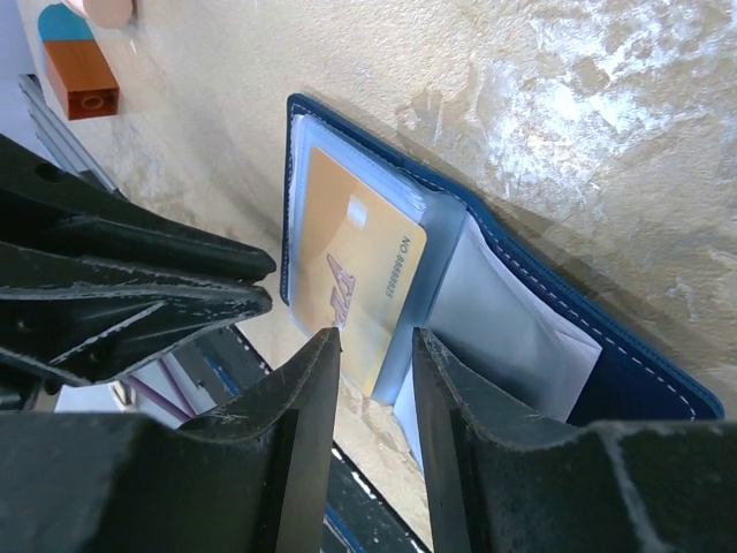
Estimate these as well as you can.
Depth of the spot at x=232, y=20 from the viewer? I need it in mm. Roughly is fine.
~182 millimeters.
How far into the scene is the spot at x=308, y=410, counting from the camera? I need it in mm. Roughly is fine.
~89 millimeters.
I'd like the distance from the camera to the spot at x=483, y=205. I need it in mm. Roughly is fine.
~124 millimeters.
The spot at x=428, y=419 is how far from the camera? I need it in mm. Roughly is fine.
~104 millimeters.
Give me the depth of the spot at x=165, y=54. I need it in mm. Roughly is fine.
~237 millimeters.
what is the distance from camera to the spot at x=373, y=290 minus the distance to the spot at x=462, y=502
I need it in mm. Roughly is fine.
~89 millimeters.
